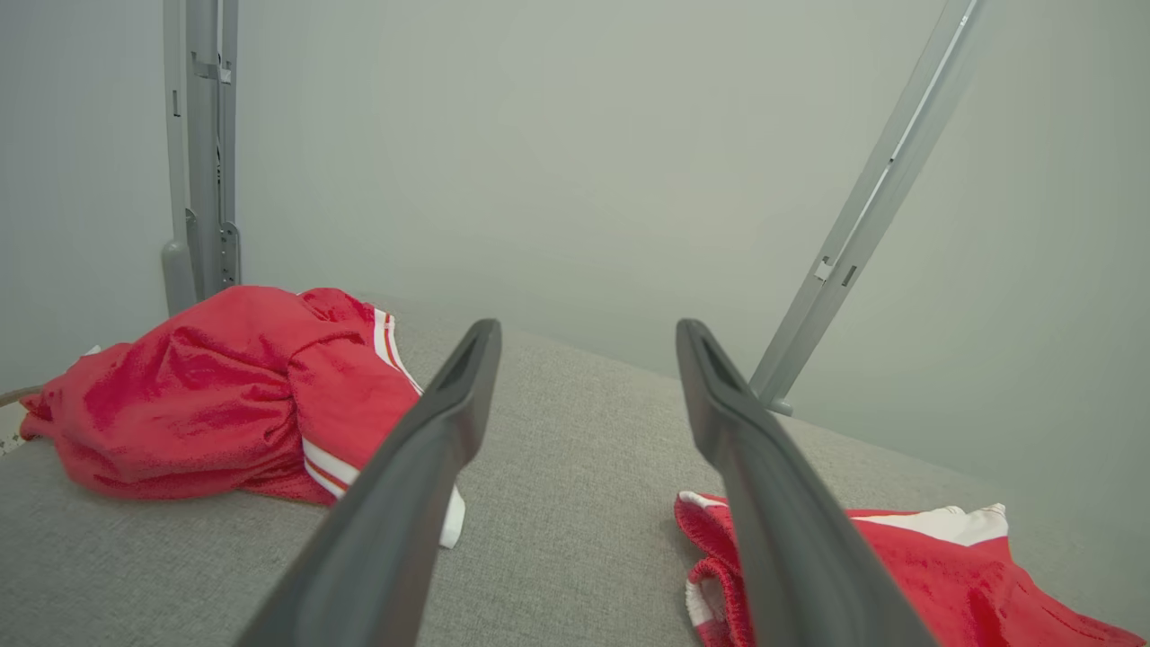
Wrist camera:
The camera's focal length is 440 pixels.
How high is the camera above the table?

Approx. 224 mm

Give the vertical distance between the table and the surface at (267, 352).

Approx. 65 mm

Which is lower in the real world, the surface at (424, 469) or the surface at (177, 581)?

The surface at (177, 581)

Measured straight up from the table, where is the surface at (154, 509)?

Approx. 0 mm

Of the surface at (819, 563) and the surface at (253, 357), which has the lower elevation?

The surface at (253, 357)

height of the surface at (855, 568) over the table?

Approx. 182 mm

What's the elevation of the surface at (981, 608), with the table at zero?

Approx. 30 mm

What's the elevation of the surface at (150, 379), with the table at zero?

Approx. 46 mm

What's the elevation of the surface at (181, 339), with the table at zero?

Approx. 64 mm

